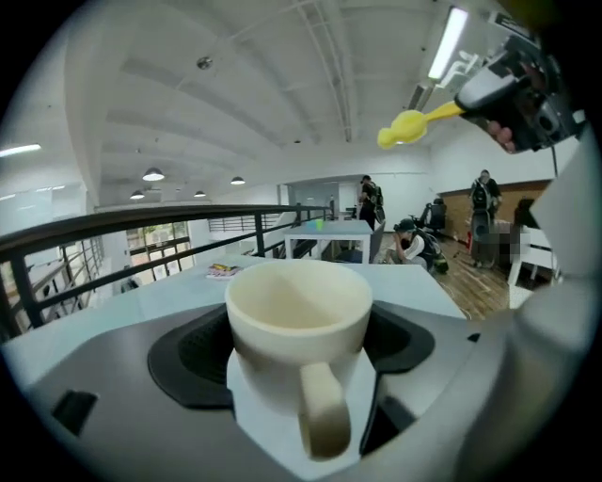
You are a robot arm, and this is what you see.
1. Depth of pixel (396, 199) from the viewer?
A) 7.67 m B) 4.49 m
B) 4.49 m
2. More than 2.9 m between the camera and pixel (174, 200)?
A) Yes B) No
A) Yes
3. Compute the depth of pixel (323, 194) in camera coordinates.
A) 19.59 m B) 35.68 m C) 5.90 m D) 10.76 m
C) 5.90 m
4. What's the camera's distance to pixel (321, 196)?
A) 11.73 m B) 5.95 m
B) 5.95 m
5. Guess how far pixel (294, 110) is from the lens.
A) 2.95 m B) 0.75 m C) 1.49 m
A) 2.95 m
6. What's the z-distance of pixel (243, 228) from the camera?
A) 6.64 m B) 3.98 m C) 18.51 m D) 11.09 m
A) 6.64 m
